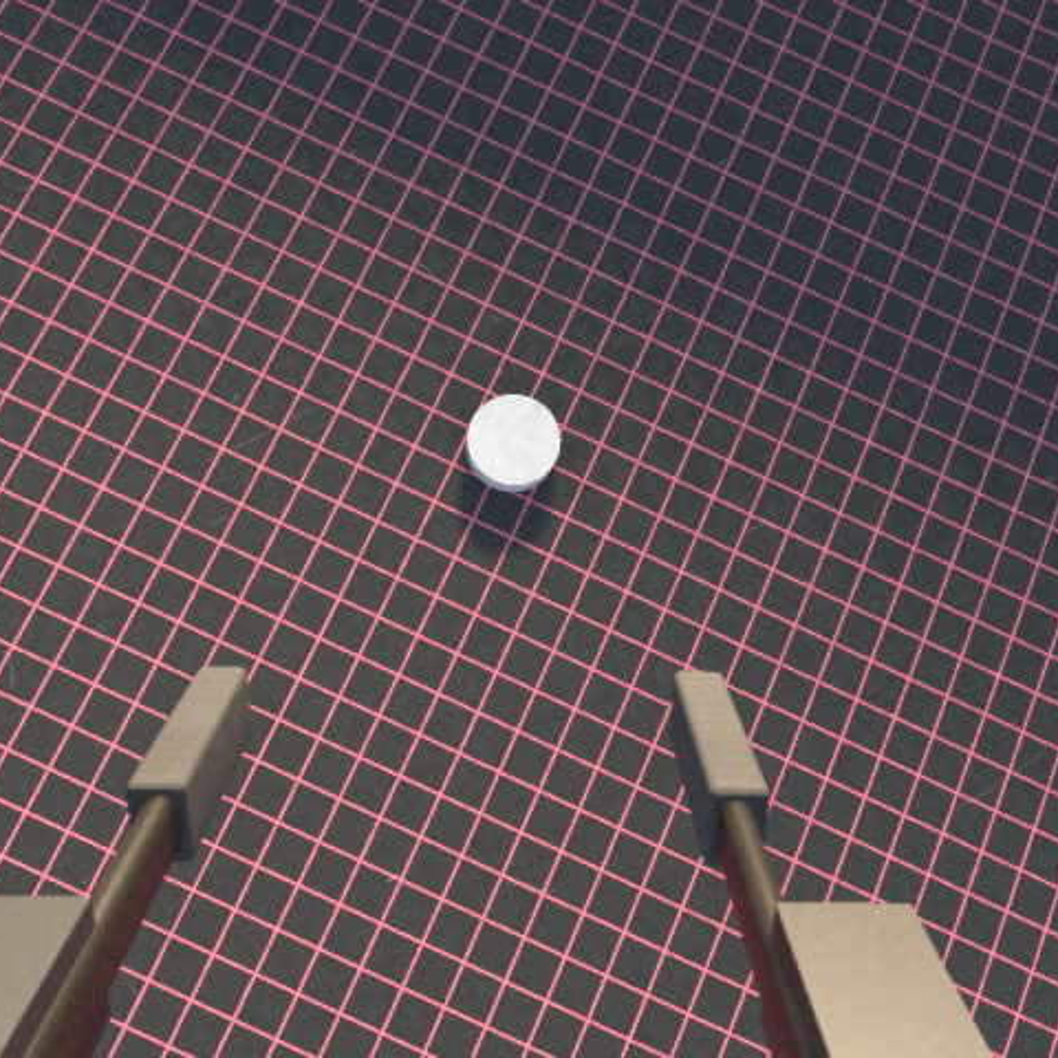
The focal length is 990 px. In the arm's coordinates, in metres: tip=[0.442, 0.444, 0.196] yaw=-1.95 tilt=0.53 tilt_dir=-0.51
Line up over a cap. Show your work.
Cap: at (512, 444)
Going straight down, the gripper lands at: (445, 700)
Gap right in the picture ≈ 0.021 m
Gap up in the picture ≈ 0.088 m
Picture right, in the arm's axes = (cos(yaw), sin(yaw)) = (cos(-1.95), sin(-1.95)) = (-0.370, -0.929)
Picture up, in the arm's axes = (-sin(yaw), cos(yaw)) = (0.929, -0.370)
Move = gap right · picture right + gap up · picture up = 0.021 · (-0.370, -0.929) + 0.088 · (0.929, -0.370) = (0.074, -0.052) m
Goal = tip + move = (0.442, 0.444) + (0.074, -0.052) = (0.516, 0.392) m
Distance to move = √(0.074² + (-0.052)²) = 0.090 m
Lined up already (within 0.02 m)? 0.090 ≥ 0.02, so no
